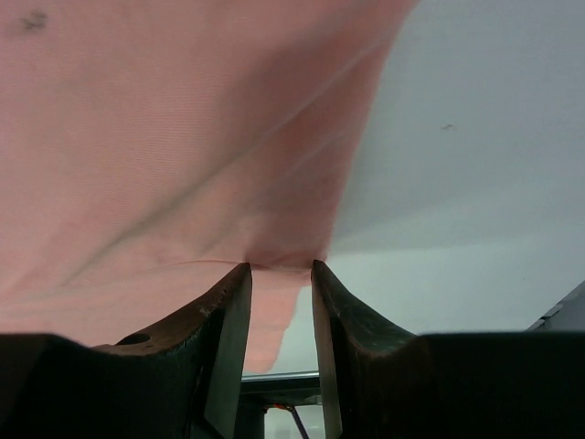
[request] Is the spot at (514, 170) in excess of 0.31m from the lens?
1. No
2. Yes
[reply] 1.
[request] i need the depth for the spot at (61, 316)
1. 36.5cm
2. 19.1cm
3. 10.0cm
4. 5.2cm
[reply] 2.
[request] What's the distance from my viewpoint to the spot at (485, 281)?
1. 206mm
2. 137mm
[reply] 1.
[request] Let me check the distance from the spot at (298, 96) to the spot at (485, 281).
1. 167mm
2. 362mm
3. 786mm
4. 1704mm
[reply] 1.
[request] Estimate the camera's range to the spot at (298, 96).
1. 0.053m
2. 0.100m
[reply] 2.
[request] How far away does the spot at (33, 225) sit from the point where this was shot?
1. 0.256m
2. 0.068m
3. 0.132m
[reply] 3.
